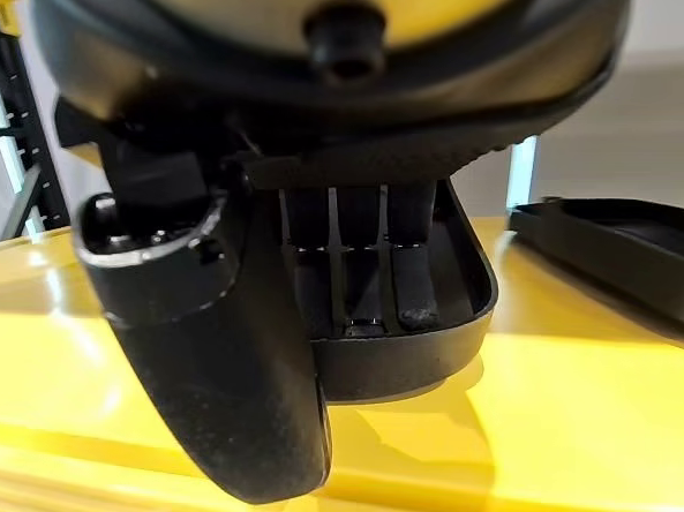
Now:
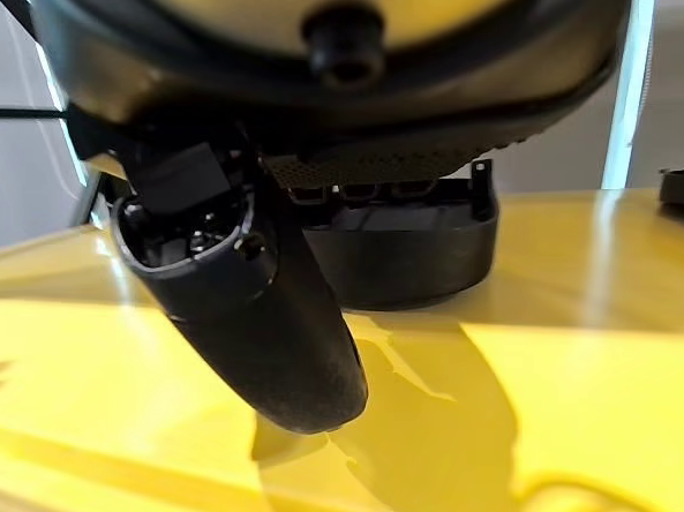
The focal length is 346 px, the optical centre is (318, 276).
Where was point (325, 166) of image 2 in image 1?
on the gripper
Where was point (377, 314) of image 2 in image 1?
hidden
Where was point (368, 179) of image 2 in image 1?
on the gripper
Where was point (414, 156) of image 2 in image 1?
on the gripper
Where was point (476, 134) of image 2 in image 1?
on the gripper
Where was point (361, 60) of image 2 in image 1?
on the gripper
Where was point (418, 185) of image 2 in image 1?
on the gripper
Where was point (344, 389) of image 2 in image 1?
on the gripper
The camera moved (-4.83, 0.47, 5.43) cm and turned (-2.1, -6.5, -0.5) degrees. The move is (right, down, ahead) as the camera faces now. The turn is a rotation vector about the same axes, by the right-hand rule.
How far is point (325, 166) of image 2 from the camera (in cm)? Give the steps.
Same point in image 1: it moves with the camera, so can't triangulate
Depth ≈ 7.1 cm
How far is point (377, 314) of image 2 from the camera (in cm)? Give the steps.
Same point in image 1: hidden, so can't triangulate
Depth ≈ 17.8 cm
